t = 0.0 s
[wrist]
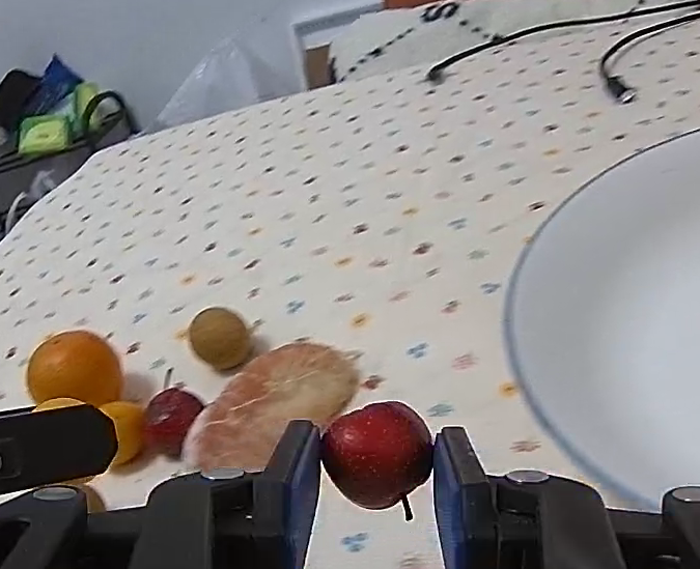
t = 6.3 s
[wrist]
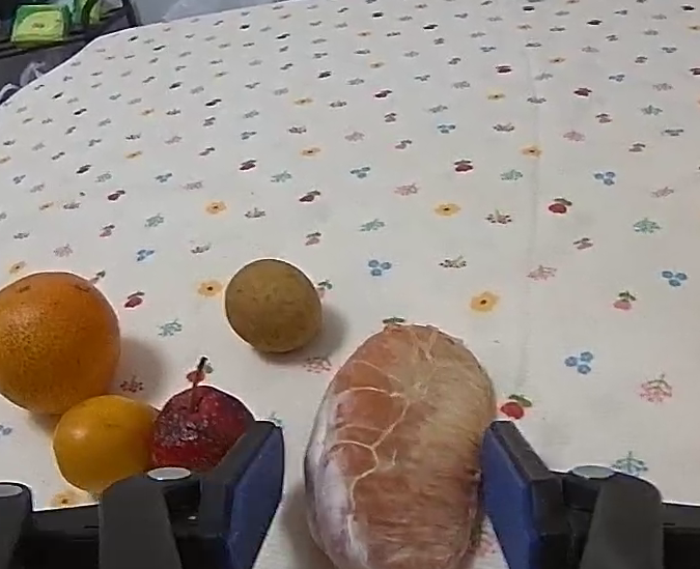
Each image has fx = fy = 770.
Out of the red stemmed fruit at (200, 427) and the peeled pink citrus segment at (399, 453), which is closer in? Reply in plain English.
The peeled pink citrus segment is the nearer one.

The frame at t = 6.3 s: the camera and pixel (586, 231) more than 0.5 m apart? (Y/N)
N

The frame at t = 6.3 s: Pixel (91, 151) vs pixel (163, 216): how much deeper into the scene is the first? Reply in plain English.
Roughly 0.067 m.

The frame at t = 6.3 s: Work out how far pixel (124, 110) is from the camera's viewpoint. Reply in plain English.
Depth: 0.394 m.

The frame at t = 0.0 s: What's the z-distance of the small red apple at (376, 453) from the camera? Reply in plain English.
Somewhere near 0.129 m.

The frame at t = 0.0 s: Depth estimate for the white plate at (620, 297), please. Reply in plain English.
About 0.253 m from the camera.

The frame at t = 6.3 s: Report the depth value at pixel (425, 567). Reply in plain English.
Its depth is about 0.131 m.

